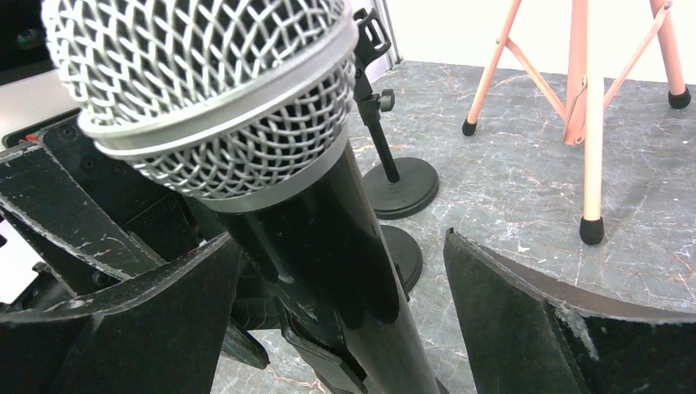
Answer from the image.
Estimate how far the spot at pixel 277,187 lies from the spot at pixel 396,114 in the physical scene.
(A) 121.7 cm (B) 61.1 cm (C) 30.7 cm (D) 15.4 cm
(B) 61.1 cm
Which one is more distant from the lens: the spot at pixel 277,187 or the spot at pixel 609,65?
(A) the spot at pixel 277,187 (B) the spot at pixel 609,65
(B) the spot at pixel 609,65
Length of the straight line joining the spot at pixel 525,332 and the spot at pixel 552,351? Give it in cm.
1.1 cm
distance from camera to the spot at pixel 525,332?
(A) 4.4 cm (B) 15.6 cm (C) 8.3 cm
(C) 8.3 cm
Tell me the distance from the viewpoint to the spot at pixel 396,114.
(A) 138.0 cm (B) 288.5 cm (C) 31.6 cm (D) 66.0 cm
(D) 66.0 cm
The spot at pixel 609,65 and the spot at pixel 31,348: distance?
(A) 70.5 cm (B) 140.1 cm
(A) 70.5 cm
Distance of the spot at pixel 31,348 from the lens?
(A) 5.1 cm (B) 2.5 cm
(A) 5.1 cm
what depth is the spot at pixel 290,135 at
(A) 7.0 cm (B) 14.3 cm
(A) 7.0 cm
